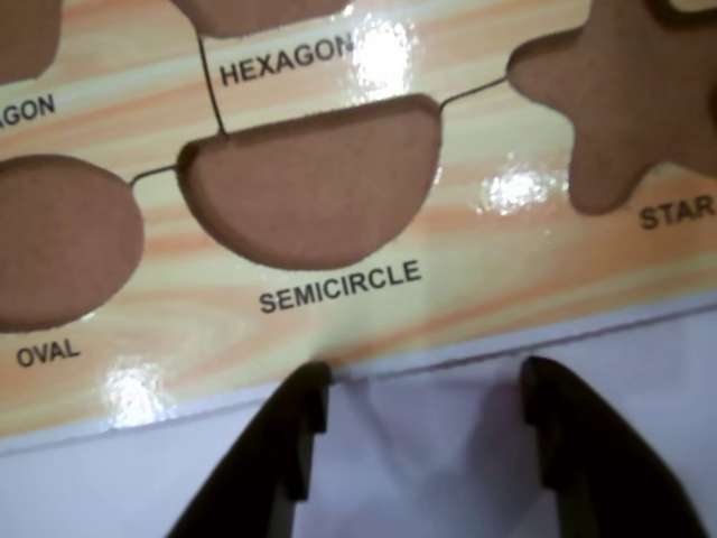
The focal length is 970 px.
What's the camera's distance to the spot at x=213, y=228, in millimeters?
253 mm from the camera.
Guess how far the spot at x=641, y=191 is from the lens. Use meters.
Somewhere near 0.240 m.
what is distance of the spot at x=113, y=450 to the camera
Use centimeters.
I'd say 26.0 cm.
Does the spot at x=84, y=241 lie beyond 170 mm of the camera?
yes
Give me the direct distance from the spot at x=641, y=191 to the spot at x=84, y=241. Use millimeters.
roughly 146 mm
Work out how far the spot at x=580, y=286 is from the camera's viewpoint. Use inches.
Close to 9.5 in.
